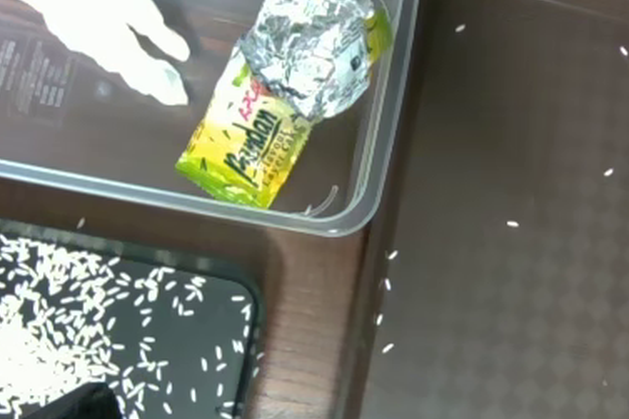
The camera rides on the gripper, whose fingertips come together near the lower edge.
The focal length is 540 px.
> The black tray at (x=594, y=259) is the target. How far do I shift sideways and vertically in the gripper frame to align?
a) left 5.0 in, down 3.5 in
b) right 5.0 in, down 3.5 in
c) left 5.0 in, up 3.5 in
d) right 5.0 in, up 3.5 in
b
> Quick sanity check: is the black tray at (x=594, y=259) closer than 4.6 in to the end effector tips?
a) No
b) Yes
a
